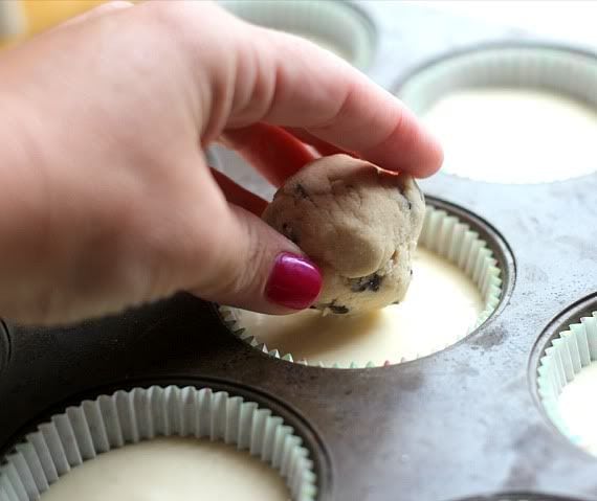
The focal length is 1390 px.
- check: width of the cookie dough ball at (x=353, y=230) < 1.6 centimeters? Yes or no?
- No
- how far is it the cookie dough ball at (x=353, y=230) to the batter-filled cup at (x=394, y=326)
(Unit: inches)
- 1.6 inches
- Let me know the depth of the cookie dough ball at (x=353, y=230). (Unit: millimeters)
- 310 millimeters
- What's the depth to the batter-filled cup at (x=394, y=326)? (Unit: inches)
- 13.5 inches
